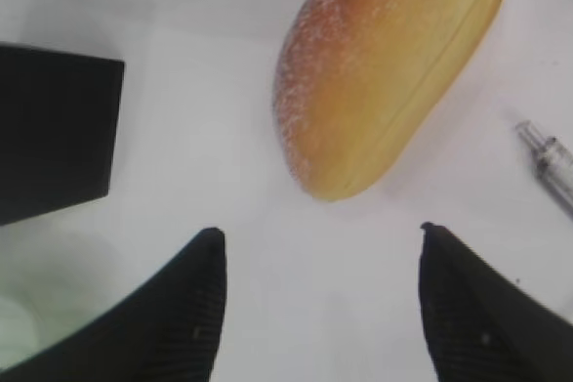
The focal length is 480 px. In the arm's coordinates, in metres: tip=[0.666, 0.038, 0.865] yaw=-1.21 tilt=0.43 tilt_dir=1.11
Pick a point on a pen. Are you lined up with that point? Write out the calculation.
Pen: pixel (569, 182)
Spot straight below the gripper: (385, 193)
Gap right in the picture ≈ 0.073 m
Gap up in the picture ≈ 0.011 m
Picture right, in the arm's axes = (cos(yaw), sin(yaw)) = (cos(-1.21), sin(-1.21)) = (0.353, -0.936)
Picture up, in the arm's axes = (-sin(yaw), cos(yaw)) = (0.936, 0.353)
Move = gap right × picture right + gap up × picture up = 0.073 × (0.353, -0.936) + 0.011 × (0.936, 0.353) = (0.036, -0.064) m
Target = tip + move = (0.666, 0.038) + (0.036, -0.064) = (0.702, -0.026) m
Length of the move = √(0.036² + (-0.064)²) = 0.073 m
Lined up (within 0.02 m)? 0.073 ≥ 0.02, so no
